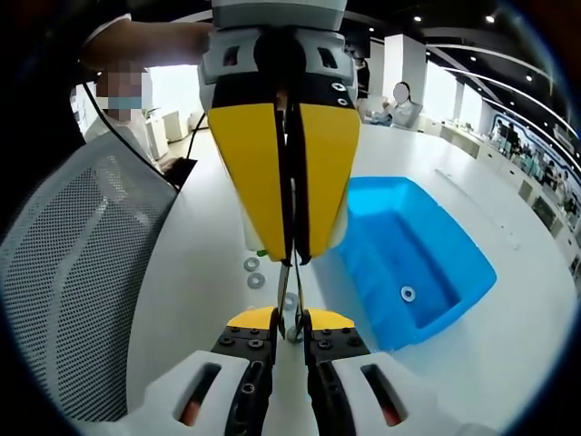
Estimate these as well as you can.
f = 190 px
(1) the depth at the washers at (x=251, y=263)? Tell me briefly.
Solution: Estimated at 6.9 inches.
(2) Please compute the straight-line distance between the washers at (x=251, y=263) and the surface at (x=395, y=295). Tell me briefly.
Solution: About 5.0 inches, straight-line.
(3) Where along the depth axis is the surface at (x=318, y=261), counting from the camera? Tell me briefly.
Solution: It's 7.0 inches away.
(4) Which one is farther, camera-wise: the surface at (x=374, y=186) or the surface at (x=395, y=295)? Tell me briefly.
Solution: The more distant is the surface at (x=374, y=186).
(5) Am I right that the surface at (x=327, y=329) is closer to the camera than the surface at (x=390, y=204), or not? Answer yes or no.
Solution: Yes.
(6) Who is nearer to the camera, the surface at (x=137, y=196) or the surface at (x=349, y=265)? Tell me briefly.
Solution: The surface at (x=349, y=265), by the look of it.
